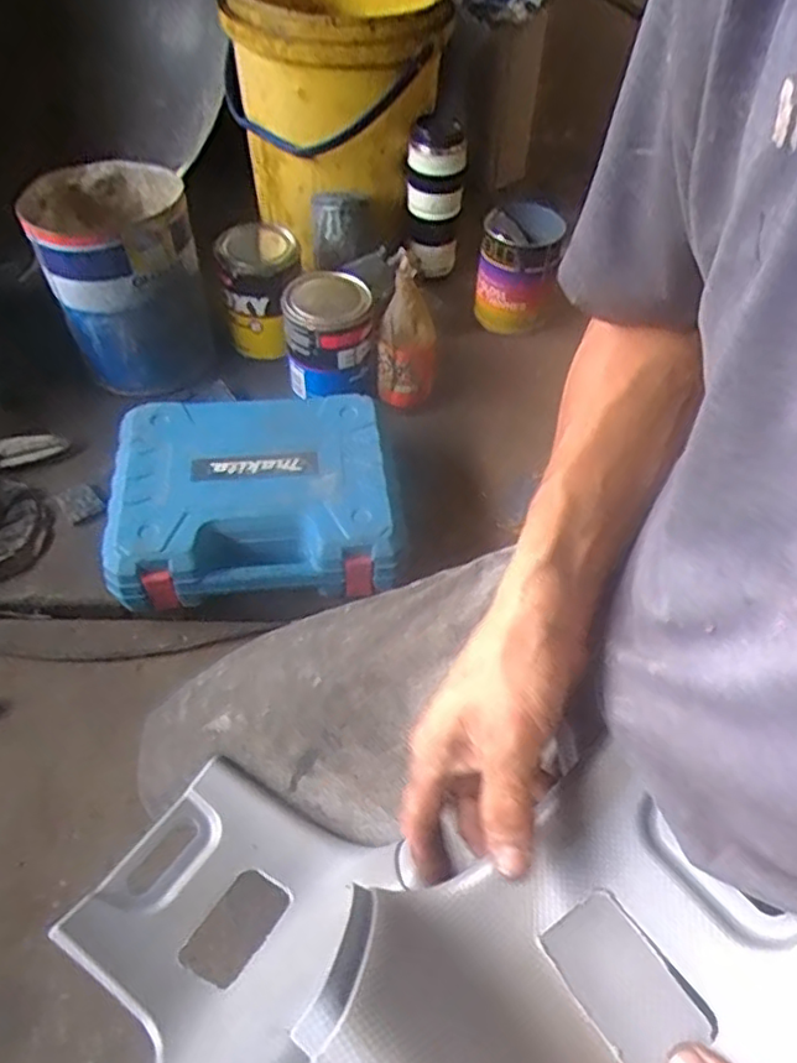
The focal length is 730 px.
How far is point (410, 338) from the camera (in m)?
0.82
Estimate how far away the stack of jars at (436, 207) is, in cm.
99.9
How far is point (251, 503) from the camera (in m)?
0.72
